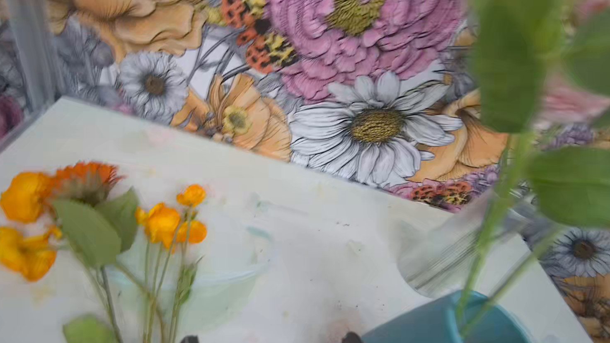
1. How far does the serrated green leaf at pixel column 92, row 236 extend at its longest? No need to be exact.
0.08 m
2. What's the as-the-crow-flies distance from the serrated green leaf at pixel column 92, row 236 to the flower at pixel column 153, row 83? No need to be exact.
0.33 m
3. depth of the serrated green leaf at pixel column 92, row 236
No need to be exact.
0.32 m
